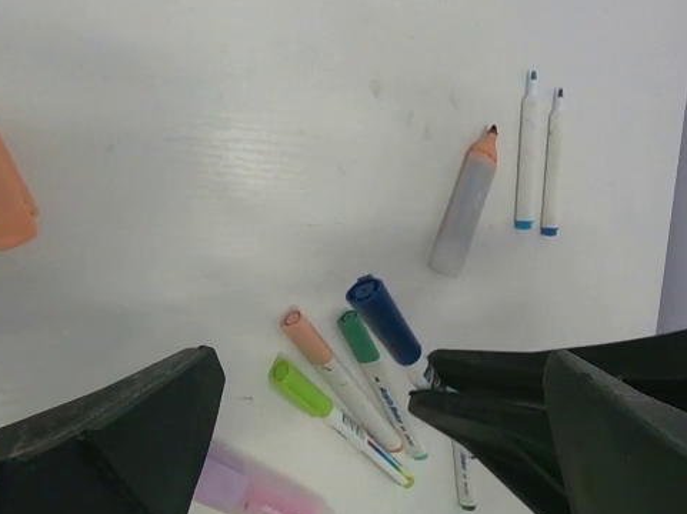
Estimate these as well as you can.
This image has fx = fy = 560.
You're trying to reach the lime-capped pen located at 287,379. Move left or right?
left

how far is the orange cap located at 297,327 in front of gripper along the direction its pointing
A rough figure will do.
8 centimeters

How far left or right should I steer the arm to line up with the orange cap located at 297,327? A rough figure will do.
4 centimeters to the left

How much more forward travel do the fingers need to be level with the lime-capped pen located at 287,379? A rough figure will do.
6 centimeters

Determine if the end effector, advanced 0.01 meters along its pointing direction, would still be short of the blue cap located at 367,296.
yes

